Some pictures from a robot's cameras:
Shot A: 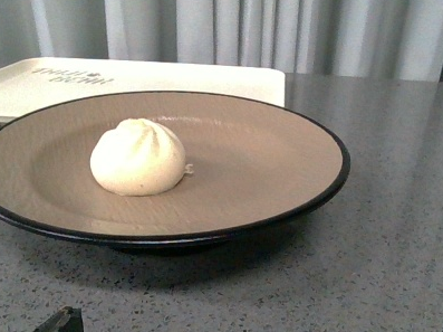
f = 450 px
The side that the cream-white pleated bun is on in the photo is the left.
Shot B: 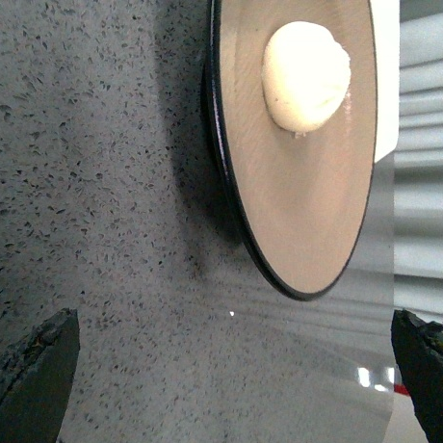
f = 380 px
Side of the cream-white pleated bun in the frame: right.
